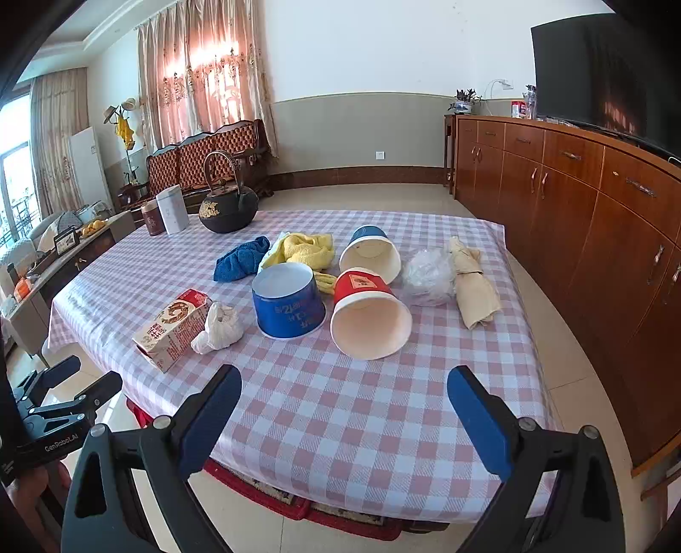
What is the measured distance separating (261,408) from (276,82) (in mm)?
2878

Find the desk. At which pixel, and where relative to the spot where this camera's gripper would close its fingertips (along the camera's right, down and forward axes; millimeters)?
[341, 417], offset (-3, 64, 66)

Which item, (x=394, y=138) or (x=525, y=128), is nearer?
(x=525, y=128)

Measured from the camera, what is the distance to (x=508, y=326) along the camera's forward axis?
250 mm

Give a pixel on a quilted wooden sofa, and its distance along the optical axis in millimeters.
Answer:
[193,156], 2219 millimeters

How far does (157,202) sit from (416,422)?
825 millimetres

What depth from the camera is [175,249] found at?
0.529 m

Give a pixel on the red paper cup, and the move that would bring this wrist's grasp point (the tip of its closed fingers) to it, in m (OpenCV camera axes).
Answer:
[368,313], offset (0.021, -0.020, 0.095)

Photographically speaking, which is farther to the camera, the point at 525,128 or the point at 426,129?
the point at 426,129

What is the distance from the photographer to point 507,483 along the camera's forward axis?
0.141 ft

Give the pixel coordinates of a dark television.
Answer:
(605, 72)

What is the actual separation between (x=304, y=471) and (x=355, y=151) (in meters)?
2.703

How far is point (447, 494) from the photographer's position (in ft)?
0.430

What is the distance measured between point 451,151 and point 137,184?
11.357 feet

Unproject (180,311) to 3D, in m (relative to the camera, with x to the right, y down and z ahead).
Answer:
(-0.199, 0.022, 0.276)

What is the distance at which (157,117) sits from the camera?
2.004 meters

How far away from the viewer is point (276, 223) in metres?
0.569

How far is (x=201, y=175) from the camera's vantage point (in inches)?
89.82

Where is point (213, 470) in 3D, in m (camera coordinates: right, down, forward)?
(-0.291, 0.398, 0.436)

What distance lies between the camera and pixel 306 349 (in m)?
0.259

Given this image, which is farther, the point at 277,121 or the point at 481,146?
the point at 277,121

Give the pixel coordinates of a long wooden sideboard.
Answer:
(575,200)
